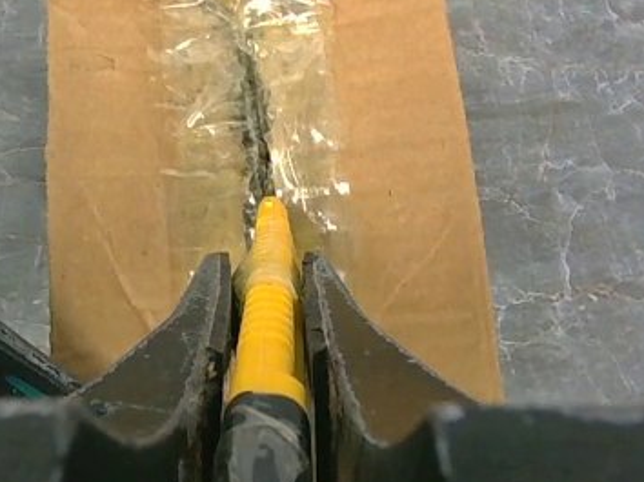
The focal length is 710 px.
What's the distance between pixel column 584, row 268 and pixel column 295, row 341? (Unit: centimeters) Leave out the unit.
25.9
Distance between pixel column 361, row 144 and pixel column 406, row 390 please
(Unit: centimeters) Leave out the unit.
11.4
Estimate how far from the lens pixel column 406, row 390 is. (Unit: centimeters) Leave out the unit.
8.3
So how far is pixel column 46, row 302 from pixel column 282, row 200? (Unit: centimeters) Leave out the unit.
17.1
Camera-to-pixel column 361, row 144 range? (Unit: centimeters) Leave out the unit.
18.9
Can you see whether pixel column 282, row 200 or pixel column 295, row 341 is farther from the camera?
pixel column 282, row 200
How far into the scene is pixel column 79, row 46, counting from the camera? (Unit: centimeters) Leave out the unit.
18.6
For this image, determine the depth of pixel column 584, row 268. (Unit: centimeters) Leave out the unit.
33.6
